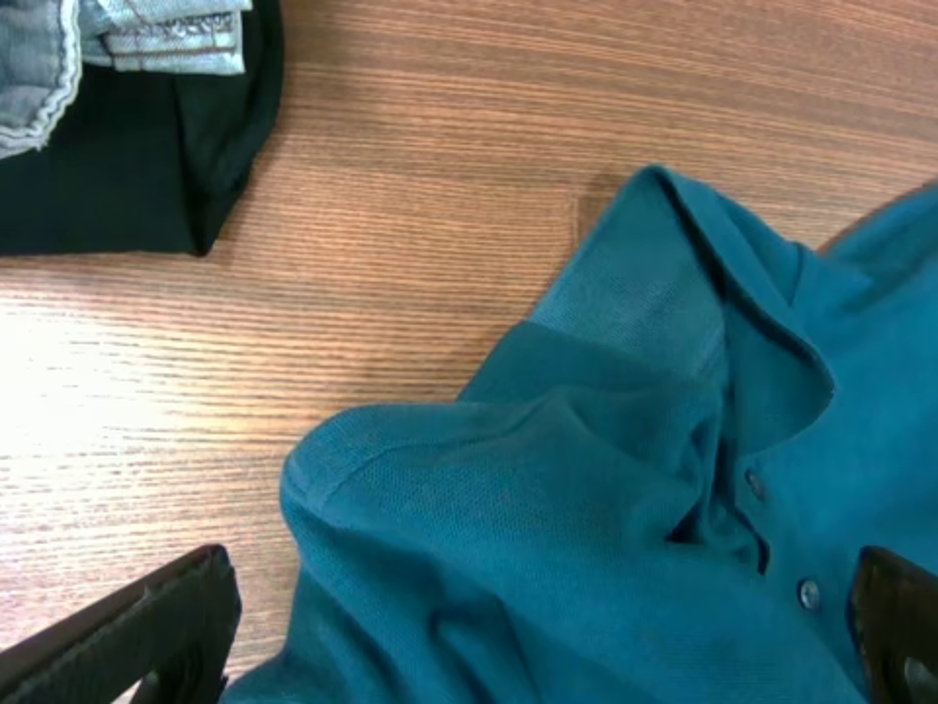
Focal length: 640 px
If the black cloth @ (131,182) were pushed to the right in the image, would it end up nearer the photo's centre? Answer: yes
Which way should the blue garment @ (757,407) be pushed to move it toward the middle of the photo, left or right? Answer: left
